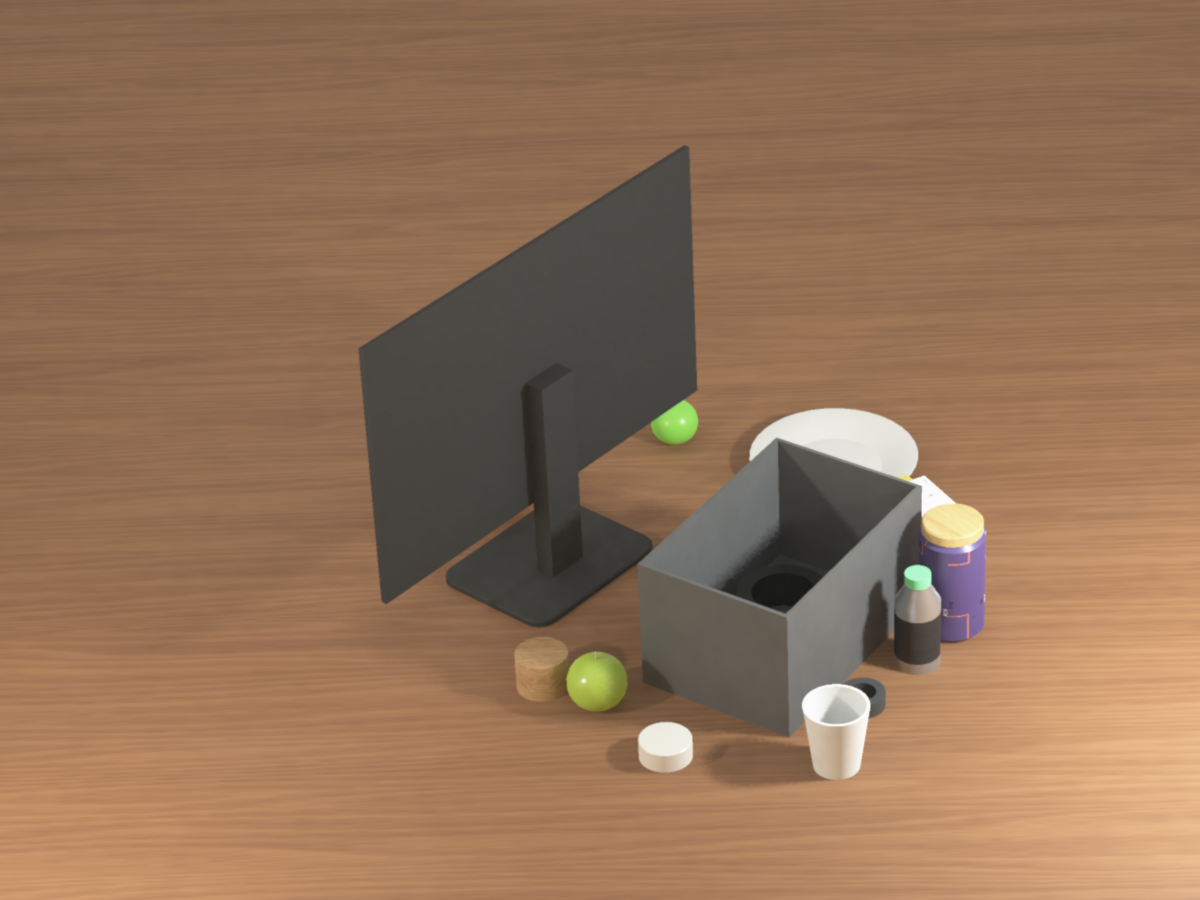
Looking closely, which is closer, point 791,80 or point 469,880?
point 469,880

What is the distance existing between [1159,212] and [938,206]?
0.304 meters

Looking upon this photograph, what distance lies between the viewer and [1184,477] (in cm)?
475.5

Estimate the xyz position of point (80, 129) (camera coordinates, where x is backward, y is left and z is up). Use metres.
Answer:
(-5.612, 0.761, 0.470)

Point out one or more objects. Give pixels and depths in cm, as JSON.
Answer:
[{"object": "cylinder", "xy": [541, 669], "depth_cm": 440.7}, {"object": "bottle", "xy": [917, 624], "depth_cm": 440.4}]

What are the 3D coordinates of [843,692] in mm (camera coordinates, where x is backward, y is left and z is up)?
(-4297, -273, -272)

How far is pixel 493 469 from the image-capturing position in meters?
4.493

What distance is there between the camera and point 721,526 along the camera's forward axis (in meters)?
4.498

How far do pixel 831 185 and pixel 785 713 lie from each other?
49.03 inches

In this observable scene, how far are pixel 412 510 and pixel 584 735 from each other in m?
0.325

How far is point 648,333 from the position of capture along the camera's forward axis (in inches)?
182.77

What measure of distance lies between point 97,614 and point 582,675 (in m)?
0.633

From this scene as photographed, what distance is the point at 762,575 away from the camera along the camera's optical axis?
453.4 cm

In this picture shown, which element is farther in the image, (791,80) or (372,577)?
(791,80)

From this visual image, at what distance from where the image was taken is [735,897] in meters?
4.134

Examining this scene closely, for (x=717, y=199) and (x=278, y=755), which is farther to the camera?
(x=717, y=199)

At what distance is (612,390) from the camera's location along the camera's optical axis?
4625 mm

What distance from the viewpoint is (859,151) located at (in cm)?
546.2
